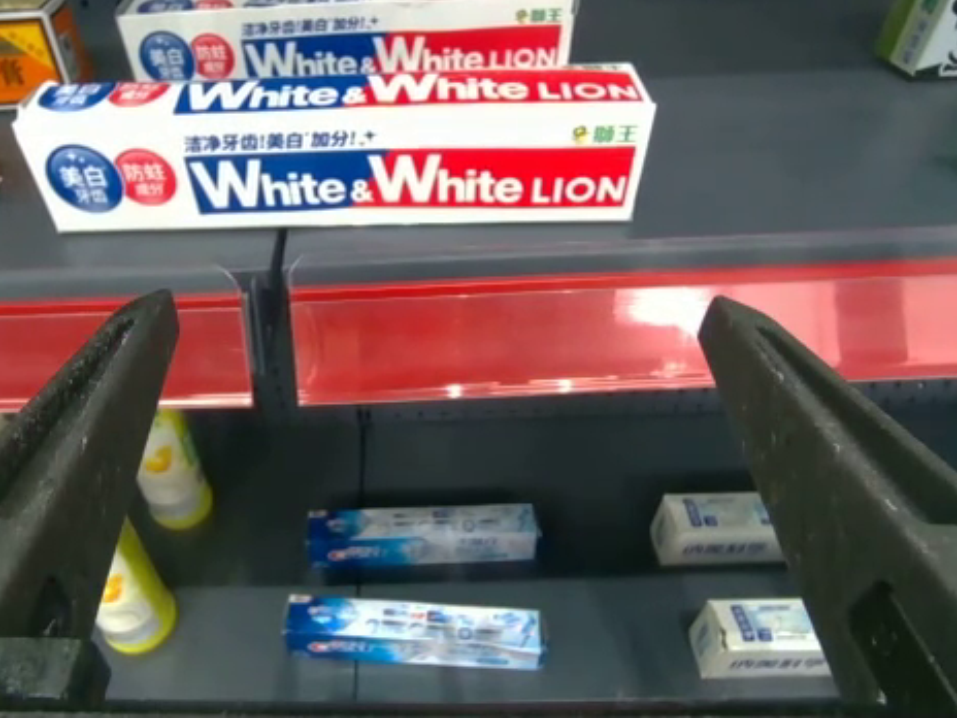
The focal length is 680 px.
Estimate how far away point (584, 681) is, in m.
0.534
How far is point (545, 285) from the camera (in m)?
0.223
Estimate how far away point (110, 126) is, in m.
0.220
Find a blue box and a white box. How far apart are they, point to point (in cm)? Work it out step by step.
Blue box: at (382, 632), depth ≈ 53.2 cm
White box: at (493, 19), depth ≈ 30.4 cm
Offset across the image ≈ 37.4 cm
Depth offset = 53.2 − 30.4 = 22.8 cm
Straight-line distance = √(offset across the image² + depth offset²) = √(37.4² + 22.8²) = 43.8 cm
